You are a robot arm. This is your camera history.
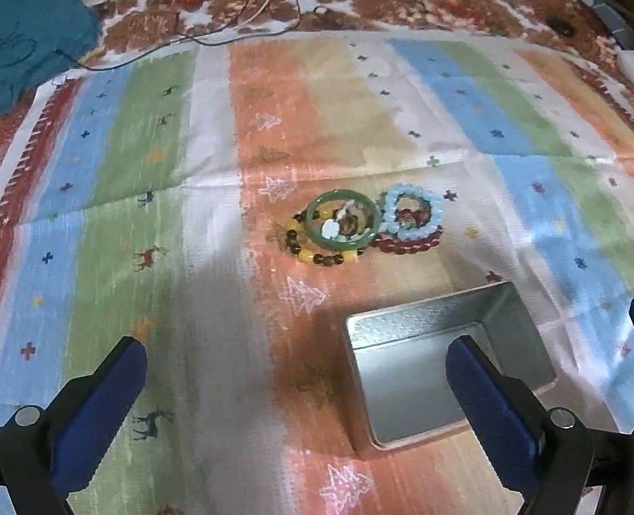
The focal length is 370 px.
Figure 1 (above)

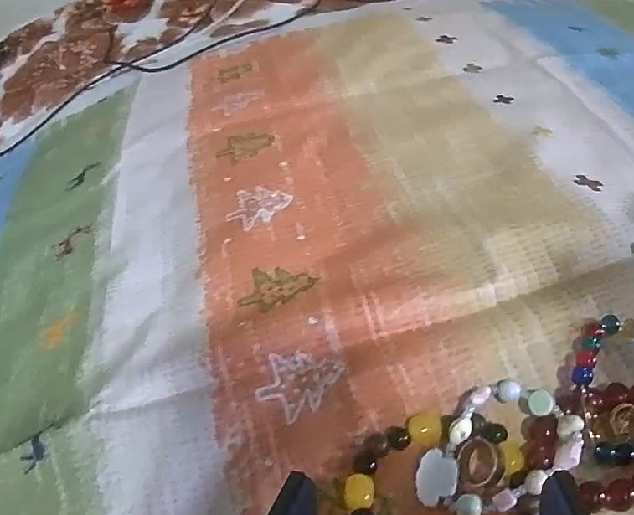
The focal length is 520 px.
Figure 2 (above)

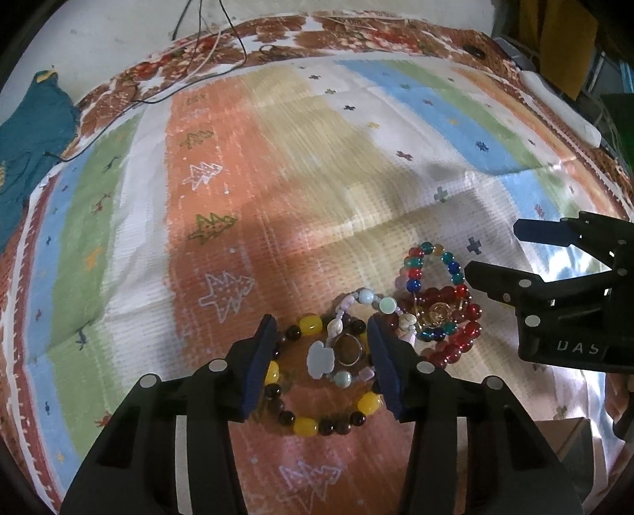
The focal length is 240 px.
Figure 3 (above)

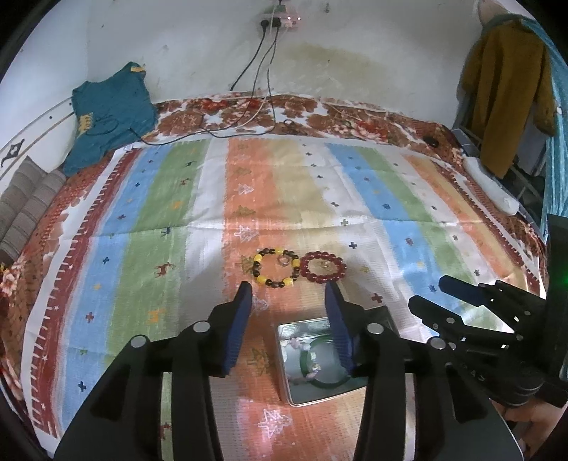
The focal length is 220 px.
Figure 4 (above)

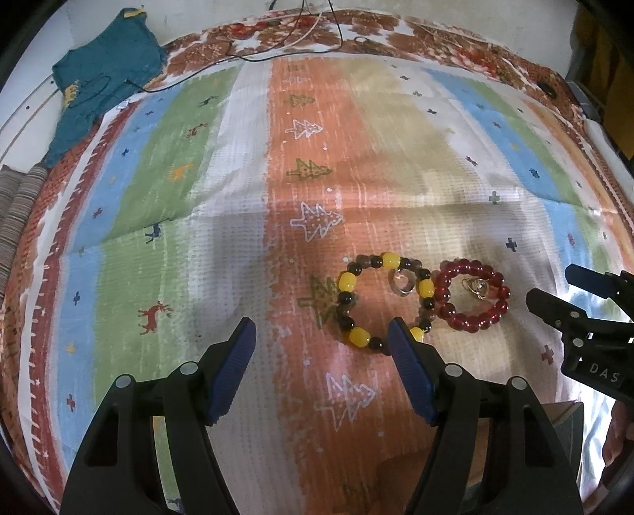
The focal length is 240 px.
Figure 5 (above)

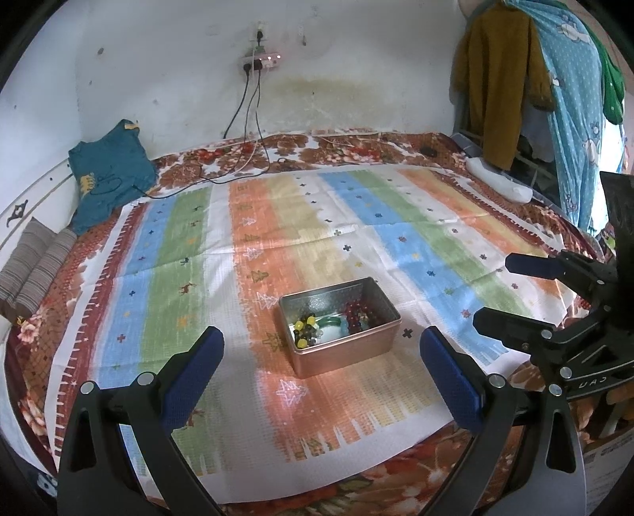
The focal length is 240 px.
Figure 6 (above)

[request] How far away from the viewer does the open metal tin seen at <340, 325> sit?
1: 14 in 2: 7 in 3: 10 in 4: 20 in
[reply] 1
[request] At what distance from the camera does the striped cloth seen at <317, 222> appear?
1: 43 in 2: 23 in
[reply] 2
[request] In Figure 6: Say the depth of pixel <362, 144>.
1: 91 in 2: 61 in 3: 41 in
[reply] 3
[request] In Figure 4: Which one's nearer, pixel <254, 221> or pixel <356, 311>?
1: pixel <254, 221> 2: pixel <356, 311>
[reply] 2
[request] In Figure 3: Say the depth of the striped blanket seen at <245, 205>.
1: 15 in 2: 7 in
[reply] 2
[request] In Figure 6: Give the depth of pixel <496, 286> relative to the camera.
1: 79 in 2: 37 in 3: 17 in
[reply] 3
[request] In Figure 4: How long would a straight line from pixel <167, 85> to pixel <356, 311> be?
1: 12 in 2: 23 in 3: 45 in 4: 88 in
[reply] 3
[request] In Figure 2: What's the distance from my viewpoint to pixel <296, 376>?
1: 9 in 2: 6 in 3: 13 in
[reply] 1
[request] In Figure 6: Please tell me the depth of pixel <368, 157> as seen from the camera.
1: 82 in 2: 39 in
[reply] 2
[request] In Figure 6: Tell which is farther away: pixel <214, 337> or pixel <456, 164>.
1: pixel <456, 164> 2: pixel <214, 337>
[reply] 1
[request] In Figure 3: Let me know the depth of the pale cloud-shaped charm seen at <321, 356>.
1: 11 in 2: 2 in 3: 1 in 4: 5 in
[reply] 4
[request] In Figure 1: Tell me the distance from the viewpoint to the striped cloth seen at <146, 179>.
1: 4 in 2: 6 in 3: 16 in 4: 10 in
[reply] 3
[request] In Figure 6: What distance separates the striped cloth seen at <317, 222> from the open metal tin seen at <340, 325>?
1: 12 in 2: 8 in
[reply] 1
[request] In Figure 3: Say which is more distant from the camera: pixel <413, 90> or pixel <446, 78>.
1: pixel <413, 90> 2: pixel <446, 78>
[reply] 2
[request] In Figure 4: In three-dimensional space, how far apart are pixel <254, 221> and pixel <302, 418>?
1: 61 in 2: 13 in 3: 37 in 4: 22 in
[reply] 2
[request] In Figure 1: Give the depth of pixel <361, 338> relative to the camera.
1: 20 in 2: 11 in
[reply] 2
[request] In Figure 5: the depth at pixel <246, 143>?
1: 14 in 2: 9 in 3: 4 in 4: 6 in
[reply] 2
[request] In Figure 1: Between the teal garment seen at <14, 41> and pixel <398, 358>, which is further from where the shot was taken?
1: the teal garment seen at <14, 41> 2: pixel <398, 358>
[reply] 1
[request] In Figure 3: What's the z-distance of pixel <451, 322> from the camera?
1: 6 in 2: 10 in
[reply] 1
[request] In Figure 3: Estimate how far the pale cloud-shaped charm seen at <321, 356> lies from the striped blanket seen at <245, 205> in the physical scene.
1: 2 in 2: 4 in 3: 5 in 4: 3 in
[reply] 3
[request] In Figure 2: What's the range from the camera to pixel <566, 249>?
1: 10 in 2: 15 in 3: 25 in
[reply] 1
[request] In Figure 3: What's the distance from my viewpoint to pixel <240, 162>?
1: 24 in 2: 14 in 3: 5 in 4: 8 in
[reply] 4
